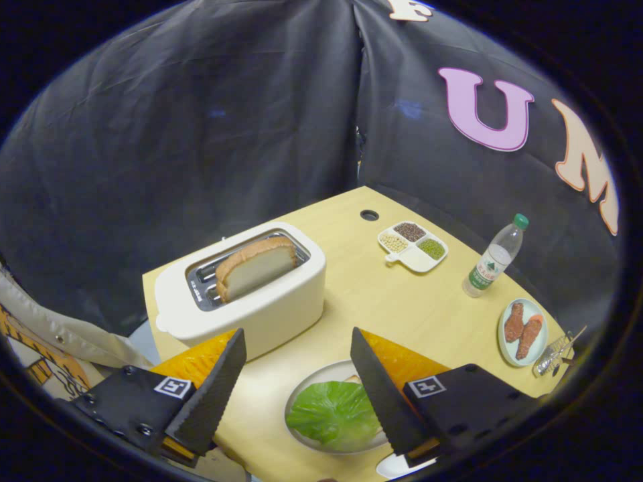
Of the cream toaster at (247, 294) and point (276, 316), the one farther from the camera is point (276, 316).
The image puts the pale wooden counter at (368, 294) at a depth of 40.0 cm.
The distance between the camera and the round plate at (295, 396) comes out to 22.7 cm.
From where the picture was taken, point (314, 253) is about 25.1 cm away.
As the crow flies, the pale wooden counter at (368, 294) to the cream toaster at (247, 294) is 26.3 cm.
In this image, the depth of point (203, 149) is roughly 56.1 cm.
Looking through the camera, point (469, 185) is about 52.9 cm away.
